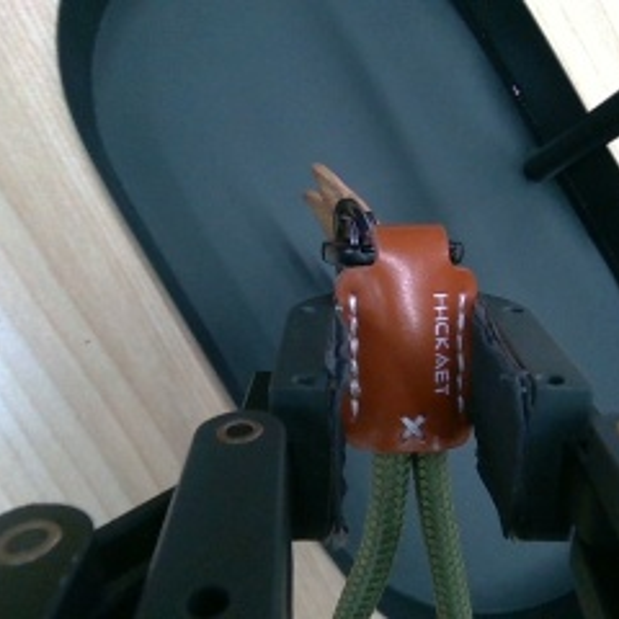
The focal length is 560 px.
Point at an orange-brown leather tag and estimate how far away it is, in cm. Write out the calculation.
Position in the image: (406, 297)
Endpoints: (406, 228), (406, 452)
Apparent size = 452 - 228 = 224 px
True size ~ 3.9 cm
Distance from the camera = focal length * true size / apparent size = 560 * 3.9 / 224 = 9.8 cm
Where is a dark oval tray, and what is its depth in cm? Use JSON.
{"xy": [228, 91], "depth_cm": 20.8}
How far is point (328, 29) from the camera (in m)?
0.214
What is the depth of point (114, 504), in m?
0.195
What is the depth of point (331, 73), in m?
0.213
